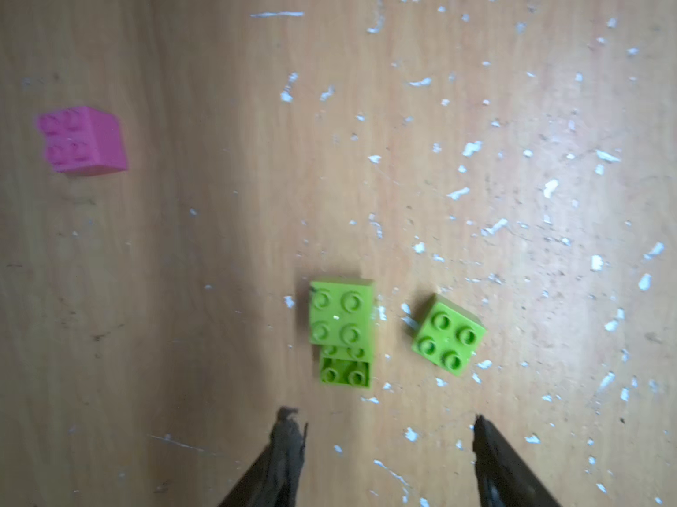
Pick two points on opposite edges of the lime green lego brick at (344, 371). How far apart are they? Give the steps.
Real size ~ 3.1 cm
Endpoints: (319, 369), (371, 375)
Apparent size = sqrt((371 - 319)**2 + (375 - 369)**2) = 52 px
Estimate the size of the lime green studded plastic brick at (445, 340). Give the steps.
Real size ~ 3.3 cm
Endpoints: (433, 362), (463, 309)
Apparent size = sqrt((463 - 433)**2 + (362 - 309)**2) = 61 px
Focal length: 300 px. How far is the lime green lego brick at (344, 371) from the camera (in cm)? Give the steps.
Distance = focal length * real size / apparent size = 300 * 3.1 / 52 = 17.9 cm
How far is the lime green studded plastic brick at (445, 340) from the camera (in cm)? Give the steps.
Distance = focal length * real size / apparent size = 300 * 3.3 / 61 = 16.2 cm
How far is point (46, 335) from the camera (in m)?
0.215
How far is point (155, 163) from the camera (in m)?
0.190
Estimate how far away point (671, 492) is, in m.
0.189
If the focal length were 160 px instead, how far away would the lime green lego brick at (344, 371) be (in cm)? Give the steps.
Distance = focal length * real size / apparent size = 160 * 3.1 / 52 = 9.5 cm
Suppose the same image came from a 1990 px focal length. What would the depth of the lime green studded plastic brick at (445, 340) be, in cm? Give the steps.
Distance = focal length * real size / apparent size = 1990 * 3.3 / 61 = 107.7 cm
